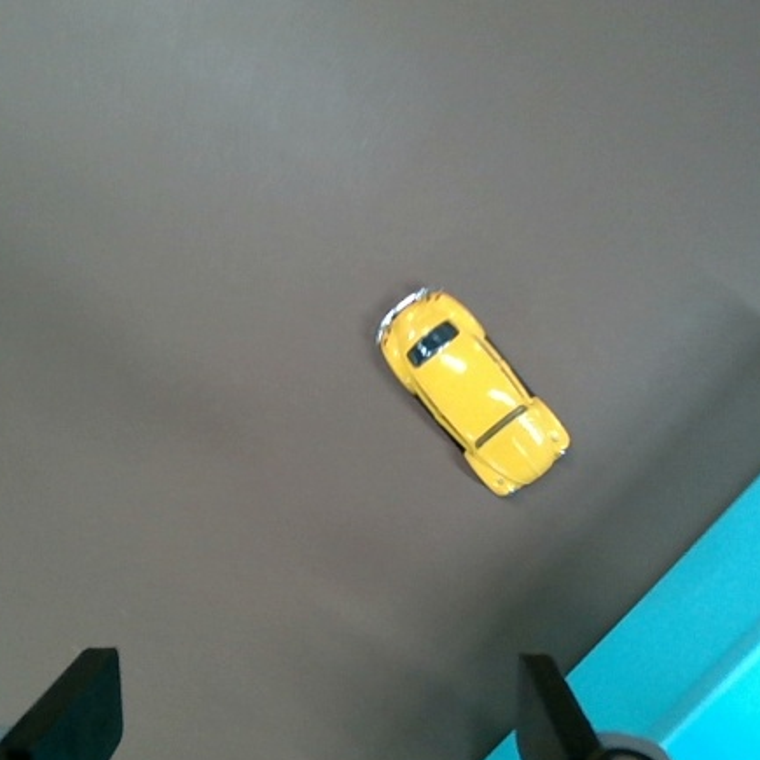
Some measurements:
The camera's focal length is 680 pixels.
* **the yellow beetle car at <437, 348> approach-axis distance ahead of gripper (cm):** 15.9
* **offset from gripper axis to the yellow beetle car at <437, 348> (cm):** right: 4.4 / up: 7.6
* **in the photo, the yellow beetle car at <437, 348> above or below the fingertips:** above
